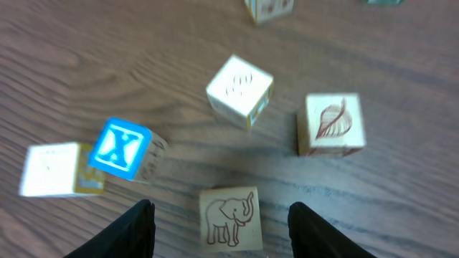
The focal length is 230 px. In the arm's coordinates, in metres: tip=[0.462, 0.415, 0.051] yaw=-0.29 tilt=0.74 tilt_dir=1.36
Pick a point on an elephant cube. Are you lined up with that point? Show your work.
Elephant cube: at (228, 204)
Where the gripper would land if lowered vertically: (230, 211)
Error right in the image ≈ -0.001 m
Error up in the image ≈ 0.003 m
Image right, in the arm's axes = (cos(yaw), sin(yaw)) = (cos(-0.29), sin(-0.29)) = (0.958, -0.286)
Image up, in the arm's axes = (-sin(yaw), cos(yaw)) = (0.286, 0.958)
Move = error right * image right + error up * image up = -0.001 * (0.958, -0.286) + 0.003 * (0.286, 0.958) = (0.000, 0.003) m
New position = tip + move = (0.462, 0.415) + (0.000, 0.003) = (0.462, 0.418) m
Length of the move = sqrt(0.000^2 + 0.003^2) = 0.003 m
Lined up (within 0.02 m)? 0.003 < 0.02, so yes
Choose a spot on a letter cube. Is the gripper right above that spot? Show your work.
Letter cube: at (130, 147)
Where the gripper would land if lowered vertically: (230, 211)
Error right in the image ≈ -0.057 m
Error up in the image ≈ 0.033 m
Image right, in the arm's axes = (cos(yaw), sin(yaw)) = (cos(-0.29), sin(-0.29)) = (0.958, -0.286)
Image up, in the arm's axes = (-sin(yaw), cos(yaw)) = (0.286, 0.958)
Move = error right * image right + error up * image up = -0.057 * (0.958, -0.286) + 0.033 * (0.286, 0.958) = (-0.045, 0.048) m
New position = tip + move = (0.462, 0.415) + (-0.045, 0.048) = (0.417, 0.463) m
Length of the move = sqrt((-0.045)^2 + 0.048^2) = 0.066 m
Lined up (within 0.02 m)? 0.066 >= 0.02, so no
